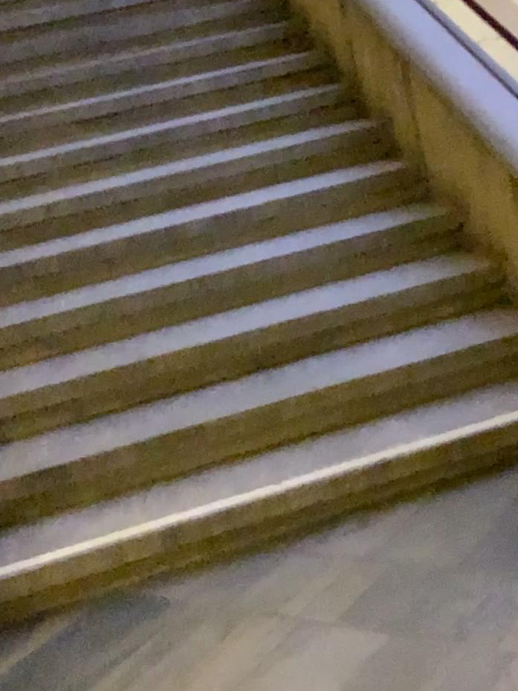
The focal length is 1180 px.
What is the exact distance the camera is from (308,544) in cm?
336

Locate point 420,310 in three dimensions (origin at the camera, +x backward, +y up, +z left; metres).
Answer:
(-4.10, 0.12, -0.56)

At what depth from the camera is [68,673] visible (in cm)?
296

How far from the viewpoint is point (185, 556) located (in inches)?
134

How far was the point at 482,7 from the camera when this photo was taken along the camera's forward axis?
12.8ft

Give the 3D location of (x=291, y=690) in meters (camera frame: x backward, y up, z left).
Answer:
(-2.67, -0.75, -0.07)

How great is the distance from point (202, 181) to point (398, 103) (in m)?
0.85

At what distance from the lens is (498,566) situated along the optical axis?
9.80 feet

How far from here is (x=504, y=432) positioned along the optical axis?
355 cm

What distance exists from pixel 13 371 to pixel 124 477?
597 millimetres

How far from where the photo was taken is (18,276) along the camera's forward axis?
4.36m

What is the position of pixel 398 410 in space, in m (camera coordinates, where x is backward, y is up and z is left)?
(-3.75, -0.20, -0.44)

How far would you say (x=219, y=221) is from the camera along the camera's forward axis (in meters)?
4.56

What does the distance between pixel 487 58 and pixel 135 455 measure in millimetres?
1855

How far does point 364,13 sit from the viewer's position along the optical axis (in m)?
4.85
